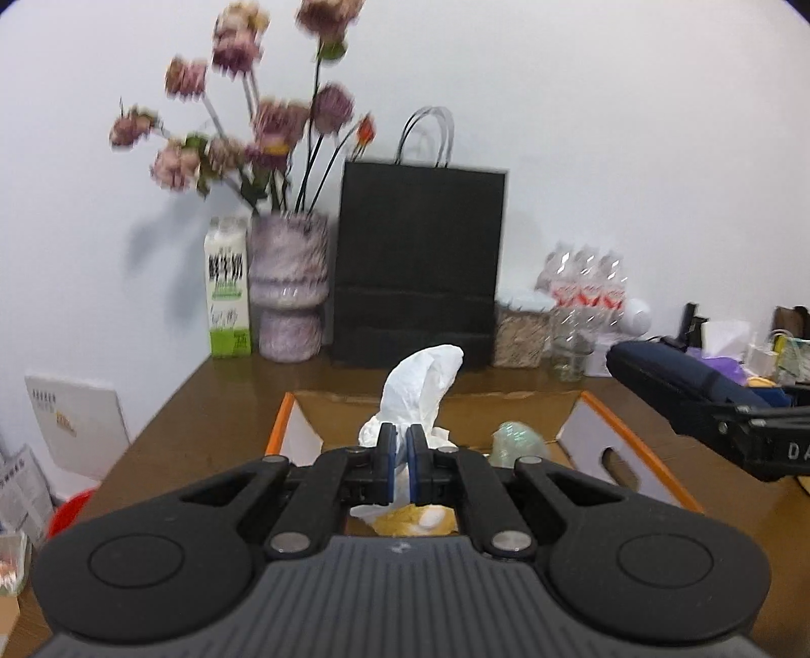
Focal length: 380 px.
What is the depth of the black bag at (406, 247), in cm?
58.3
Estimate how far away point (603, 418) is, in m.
0.356
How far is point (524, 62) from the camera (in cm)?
55.0
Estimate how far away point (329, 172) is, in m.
0.606
